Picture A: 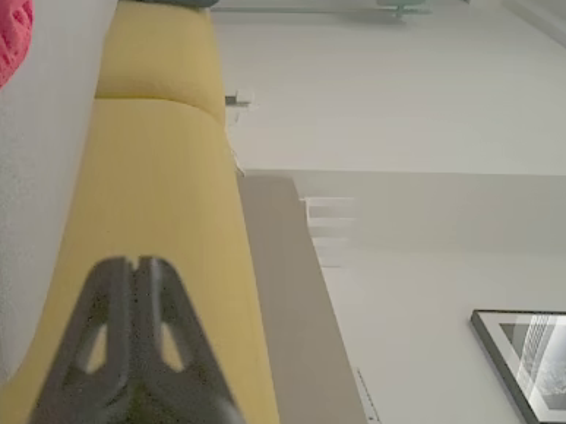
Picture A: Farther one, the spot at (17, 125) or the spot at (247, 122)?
the spot at (247, 122)

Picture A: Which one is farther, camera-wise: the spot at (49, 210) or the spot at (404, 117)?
the spot at (404, 117)

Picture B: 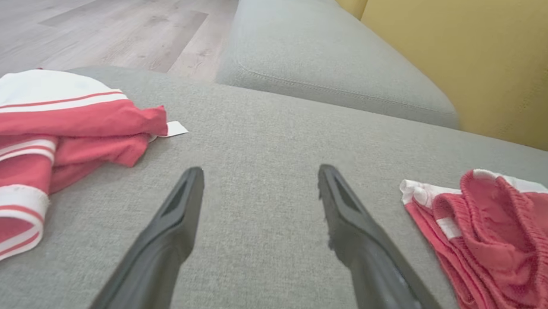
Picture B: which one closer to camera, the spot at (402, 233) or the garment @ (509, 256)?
the garment @ (509, 256)

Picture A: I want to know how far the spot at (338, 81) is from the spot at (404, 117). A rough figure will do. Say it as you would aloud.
thirty-seven centimetres

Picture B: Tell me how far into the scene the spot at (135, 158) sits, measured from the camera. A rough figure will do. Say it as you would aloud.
twenty-four centimetres

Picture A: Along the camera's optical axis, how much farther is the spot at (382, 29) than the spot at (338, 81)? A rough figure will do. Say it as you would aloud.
sixty-three centimetres

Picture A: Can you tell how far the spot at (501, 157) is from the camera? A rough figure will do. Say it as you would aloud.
two hundred thirty-seven centimetres

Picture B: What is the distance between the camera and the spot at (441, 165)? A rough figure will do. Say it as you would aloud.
thirty-five centimetres

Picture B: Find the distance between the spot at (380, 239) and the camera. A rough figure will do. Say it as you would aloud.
seven centimetres

